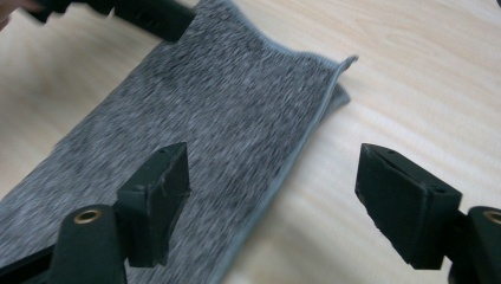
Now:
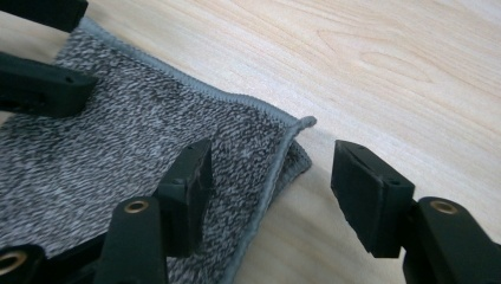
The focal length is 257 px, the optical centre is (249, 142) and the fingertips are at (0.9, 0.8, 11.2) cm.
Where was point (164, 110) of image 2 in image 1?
[251, 58]
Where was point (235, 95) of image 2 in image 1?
[299, 52]
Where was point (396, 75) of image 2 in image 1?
[412, 50]
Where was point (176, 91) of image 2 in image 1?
[259, 48]
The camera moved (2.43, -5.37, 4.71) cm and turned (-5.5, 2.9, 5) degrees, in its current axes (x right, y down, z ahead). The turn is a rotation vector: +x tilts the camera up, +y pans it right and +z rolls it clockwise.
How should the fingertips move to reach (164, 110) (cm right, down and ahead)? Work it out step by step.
In image 1: (251, 58)
Lens distortion: small
Without the rotation = (251, 58) rotated by (5.5, -2.9, -5) degrees = (229, 30)
Shift in y = 30 - 110 = -80 px
Pixels from centre = 30 - 142 = -112 px
Depth = (focal length * move down - pixels from centre * move ahead) / shift = (257 * (-5.37) - (-112) * 4.71) / (-80) = (-1380.09 - (-527.52)) / (-80) = -852.57 / (-80) = 10.7 cm
Right of the camera = (x - centre x) * depth / focal length = (164 - 249) * 10.7 / 257 = -3.5 cm
Down from the camera = (y - centre y) * depth / focal length = (110 - 142) * 10.7 / 257 = -1.3 cm
Offset = (right, down, depth) - fingertips = (-3.5, -1.3, 10.7) - (0.9, 0.8, 11.2) = (-4.4, -2.1, -0.5) cm
Is that point where the fingertips would close? no
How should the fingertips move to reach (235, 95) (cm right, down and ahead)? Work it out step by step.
In image 1: (299, 52)
Lens distortion: small
Without the rotation = (299, 52) rotated by (5.5, -2.9, -5) degrees = (278, 20)
Shift in y = 20 - 95 = -75 px
Pixels from centre = 20 - 142 = -122 px
Depth = (focal length * move down - pixels from centre * move ahead) / shift = (257 * (-5.37) - (-122) * 4.71) / (-75) = (-1380.09 - (-574.62)) / (-75) = -805.47 / (-75) = 10.7 cm
Right of the camera = (x - centre x) * depth / focal length = (235 - 249) * 10.7 / 257 = -0.6 cm
Down from the camera = (y - centre y) * depth / focal length = (95 - 142) * 10.7 / 257 = -2.0 cm
Offset = (right, down, depth) - fingertips = (-0.6, -2.0, 10.7) - (0.9, 0.8, 11.2) = (-1.5, -2.8, -0.5) cm
Is that point where the fingertips would close? no
